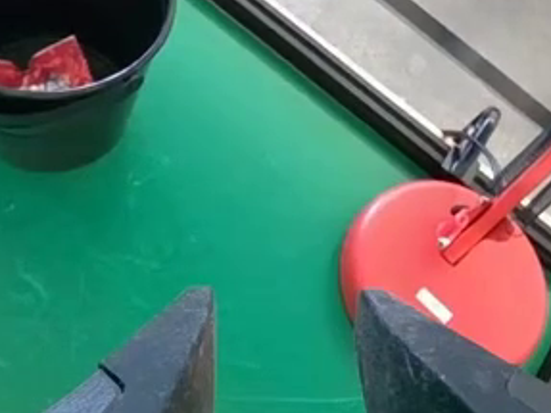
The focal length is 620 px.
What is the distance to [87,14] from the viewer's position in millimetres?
429

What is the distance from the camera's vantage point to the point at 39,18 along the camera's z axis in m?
0.430

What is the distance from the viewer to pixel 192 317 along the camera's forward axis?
0.090 m

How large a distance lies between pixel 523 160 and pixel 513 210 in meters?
0.031

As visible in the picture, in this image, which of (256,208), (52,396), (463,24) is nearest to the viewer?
(52,396)

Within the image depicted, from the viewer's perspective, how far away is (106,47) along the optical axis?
1.447 feet

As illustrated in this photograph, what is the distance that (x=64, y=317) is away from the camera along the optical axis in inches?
14.74

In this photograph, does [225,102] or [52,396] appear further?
[225,102]

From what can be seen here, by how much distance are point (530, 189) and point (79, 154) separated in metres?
0.277

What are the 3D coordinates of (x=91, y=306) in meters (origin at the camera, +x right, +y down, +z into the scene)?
(-0.115, 0.062, 0.382)

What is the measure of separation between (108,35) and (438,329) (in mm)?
396

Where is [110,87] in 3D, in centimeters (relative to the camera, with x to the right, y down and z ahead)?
(-8.5, -6.1, 31.9)

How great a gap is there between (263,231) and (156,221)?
74 millimetres

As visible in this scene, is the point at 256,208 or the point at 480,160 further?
the point at 480,160

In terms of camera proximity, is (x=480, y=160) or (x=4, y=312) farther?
(x=480, y=160)

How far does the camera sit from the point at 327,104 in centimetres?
49.8

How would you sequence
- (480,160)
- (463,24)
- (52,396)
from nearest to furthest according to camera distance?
(52,396) < (480,160) < (463,24)

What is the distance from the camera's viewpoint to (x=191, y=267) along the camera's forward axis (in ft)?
1.348

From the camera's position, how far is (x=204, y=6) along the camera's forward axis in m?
0.507

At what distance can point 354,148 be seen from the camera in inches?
19.18

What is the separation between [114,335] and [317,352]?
131 mm

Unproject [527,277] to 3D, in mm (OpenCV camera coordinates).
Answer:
(174, 49, 443)

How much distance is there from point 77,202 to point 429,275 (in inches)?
9.41
